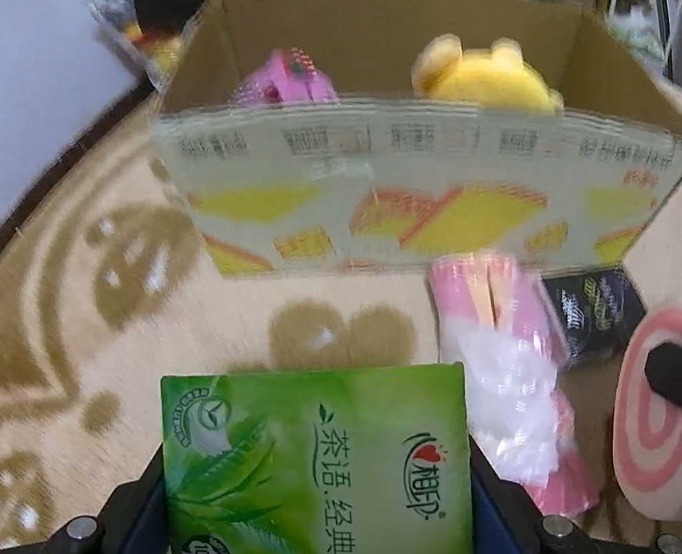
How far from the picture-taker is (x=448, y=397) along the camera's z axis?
0.301 feet

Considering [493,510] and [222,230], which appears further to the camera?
[222,230]

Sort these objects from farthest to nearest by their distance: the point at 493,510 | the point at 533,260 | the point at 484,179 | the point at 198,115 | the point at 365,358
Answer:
the point at 533,260, the point at 365,358, the point at 484,179, the point at 198,115, the point at 493,510

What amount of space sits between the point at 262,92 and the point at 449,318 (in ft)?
0.43

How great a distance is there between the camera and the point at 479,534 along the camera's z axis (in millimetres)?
78

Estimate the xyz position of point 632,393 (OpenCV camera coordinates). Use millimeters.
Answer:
(112, 40, 129)

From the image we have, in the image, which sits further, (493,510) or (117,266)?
(117,266)

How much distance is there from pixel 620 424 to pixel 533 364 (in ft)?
0.16

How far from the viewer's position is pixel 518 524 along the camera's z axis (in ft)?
0.23

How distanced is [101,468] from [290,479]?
0.14 meters

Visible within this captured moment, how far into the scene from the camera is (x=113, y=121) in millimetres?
1075

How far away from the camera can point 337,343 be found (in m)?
0.20

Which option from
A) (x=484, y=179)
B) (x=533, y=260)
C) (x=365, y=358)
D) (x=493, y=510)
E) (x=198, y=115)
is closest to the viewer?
(x=493, y=510)

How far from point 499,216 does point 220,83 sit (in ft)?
0.57

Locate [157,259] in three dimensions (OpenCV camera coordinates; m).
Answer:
(-0.114, -0.013, 0.248)

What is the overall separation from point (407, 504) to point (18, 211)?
3.815ft

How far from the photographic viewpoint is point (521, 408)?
0.16 meters

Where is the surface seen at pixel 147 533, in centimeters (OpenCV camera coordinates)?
(-4.0, 5.2, 6.9)

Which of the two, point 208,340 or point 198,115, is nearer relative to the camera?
point 198,115

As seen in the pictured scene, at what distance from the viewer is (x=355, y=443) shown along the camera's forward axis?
86mm

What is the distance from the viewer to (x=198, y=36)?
187 millimetres

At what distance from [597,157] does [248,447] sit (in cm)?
17.8

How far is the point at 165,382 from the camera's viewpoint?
0.302 ft
